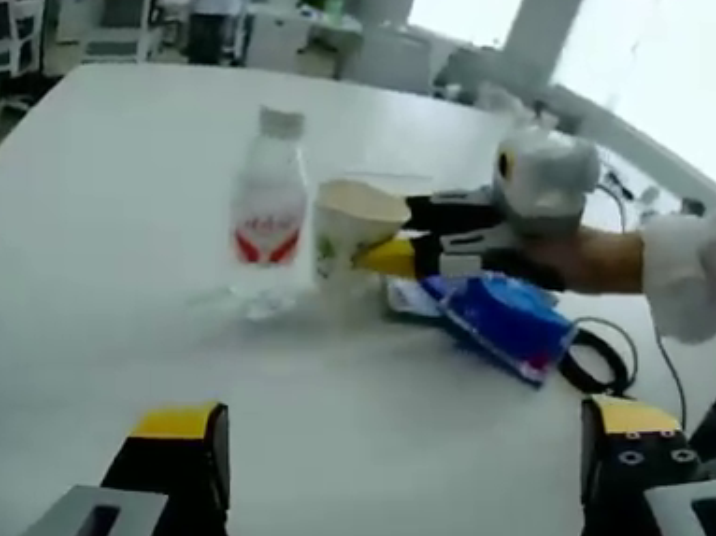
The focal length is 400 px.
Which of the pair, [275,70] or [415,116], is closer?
[415,116]

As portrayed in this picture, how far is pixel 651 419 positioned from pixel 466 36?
4.05 meters

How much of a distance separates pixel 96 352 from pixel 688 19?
10.089 ft

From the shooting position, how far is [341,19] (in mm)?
3070

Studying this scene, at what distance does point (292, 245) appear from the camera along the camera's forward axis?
0.959 feet

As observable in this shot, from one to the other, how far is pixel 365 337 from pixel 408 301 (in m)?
0.06

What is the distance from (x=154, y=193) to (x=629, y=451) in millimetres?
489

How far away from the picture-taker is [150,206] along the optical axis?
1.330 ft

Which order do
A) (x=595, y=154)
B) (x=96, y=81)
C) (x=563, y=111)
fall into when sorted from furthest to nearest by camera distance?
(x=563, y=111), (x=96, y=81), (x=595, y=154)

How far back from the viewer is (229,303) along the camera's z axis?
334 mm

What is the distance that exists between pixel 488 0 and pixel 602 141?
73.94 inches

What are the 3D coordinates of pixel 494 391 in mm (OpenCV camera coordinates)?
(120, 112, 328)

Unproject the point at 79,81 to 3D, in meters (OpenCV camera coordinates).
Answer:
(-0.650, -0.403, 0.662)

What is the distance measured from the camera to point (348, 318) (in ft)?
1.18

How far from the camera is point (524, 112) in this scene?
1.32 m

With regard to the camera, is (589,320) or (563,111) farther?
(563,111)

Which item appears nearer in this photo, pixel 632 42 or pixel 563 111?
pixel 632 42

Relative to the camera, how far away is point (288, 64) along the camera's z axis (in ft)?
9.53

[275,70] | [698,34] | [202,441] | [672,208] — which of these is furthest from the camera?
[275,70]

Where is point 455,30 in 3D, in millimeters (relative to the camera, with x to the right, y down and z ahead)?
(954, -2403, 3412)

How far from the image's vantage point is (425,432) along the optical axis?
0.28 metres

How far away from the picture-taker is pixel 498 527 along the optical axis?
22.3cm

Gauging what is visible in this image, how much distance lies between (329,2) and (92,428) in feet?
12.39
